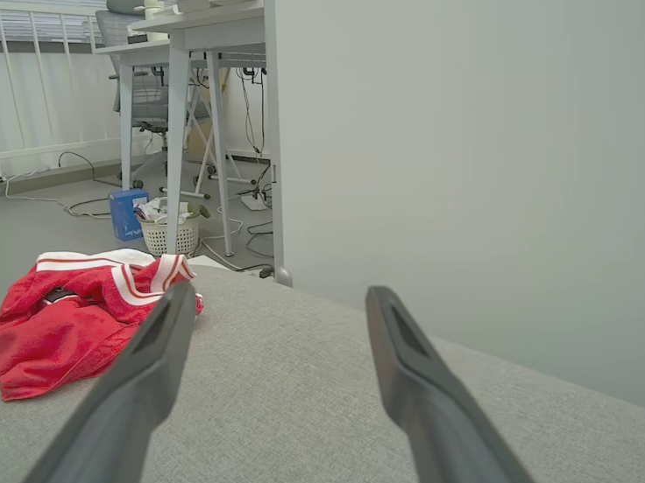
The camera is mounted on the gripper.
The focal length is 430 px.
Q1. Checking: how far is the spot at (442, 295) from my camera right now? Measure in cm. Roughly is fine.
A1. It's roughly 68 centimetres from the lens.

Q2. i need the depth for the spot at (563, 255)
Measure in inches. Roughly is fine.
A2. That's 22 inches.

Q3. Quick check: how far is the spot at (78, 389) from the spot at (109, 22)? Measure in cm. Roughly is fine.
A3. approx 269 centimetres

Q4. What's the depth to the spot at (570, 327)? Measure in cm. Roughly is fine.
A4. Estimated at 58 centimetres.

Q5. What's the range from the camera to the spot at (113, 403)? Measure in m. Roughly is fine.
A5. I'd say 0.07 metres.

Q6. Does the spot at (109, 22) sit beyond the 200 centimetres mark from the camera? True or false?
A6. True.

